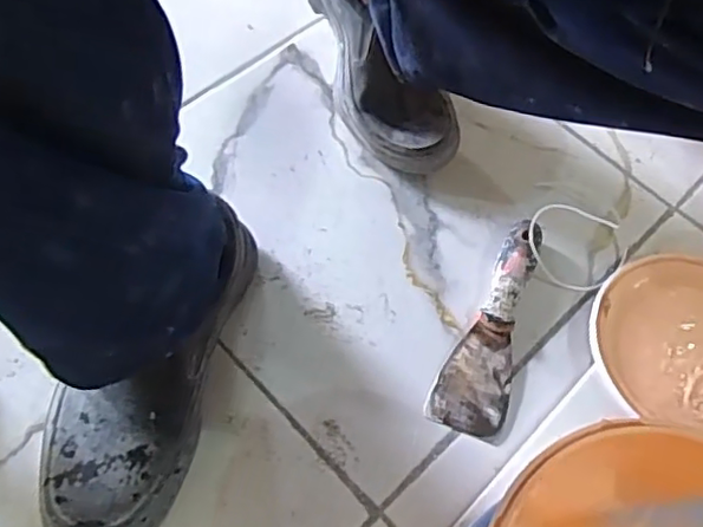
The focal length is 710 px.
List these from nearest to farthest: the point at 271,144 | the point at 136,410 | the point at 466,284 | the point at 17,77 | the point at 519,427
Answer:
the point at 17,77 < the point at 136,410 < the point at 519,427 < the point at 466,284 < the point at 271,144

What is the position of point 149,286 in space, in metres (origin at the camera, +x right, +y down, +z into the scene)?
(-0.110, 0.013, 0.385)

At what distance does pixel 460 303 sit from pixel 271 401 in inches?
7.12

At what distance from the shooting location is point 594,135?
70.8 centimetres

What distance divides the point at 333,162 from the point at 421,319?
7.05 inches

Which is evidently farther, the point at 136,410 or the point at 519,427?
the point at 519,427

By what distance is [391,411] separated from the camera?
0.562 m

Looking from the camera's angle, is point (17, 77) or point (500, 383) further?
point (500, 383)

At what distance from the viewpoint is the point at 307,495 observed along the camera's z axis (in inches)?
20.77

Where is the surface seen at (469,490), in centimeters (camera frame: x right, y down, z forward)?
(8.9, 17.2, 53.3)

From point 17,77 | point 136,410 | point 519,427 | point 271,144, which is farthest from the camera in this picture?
point 271,144

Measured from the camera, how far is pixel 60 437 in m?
0.500

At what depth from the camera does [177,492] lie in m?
0.518

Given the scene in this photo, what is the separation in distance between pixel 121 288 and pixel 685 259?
1.641 feet

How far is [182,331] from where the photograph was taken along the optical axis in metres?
0.436

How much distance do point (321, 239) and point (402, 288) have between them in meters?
0.086

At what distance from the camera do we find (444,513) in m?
0.525

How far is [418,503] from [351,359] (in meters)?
0.124

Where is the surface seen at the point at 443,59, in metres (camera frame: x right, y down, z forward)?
(0.075, -0.167, 0.577)

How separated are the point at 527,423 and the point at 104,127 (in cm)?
39.8

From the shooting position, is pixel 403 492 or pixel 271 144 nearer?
pixel 403 492

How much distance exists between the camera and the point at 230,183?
658 mm

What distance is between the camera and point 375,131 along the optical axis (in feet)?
2.146
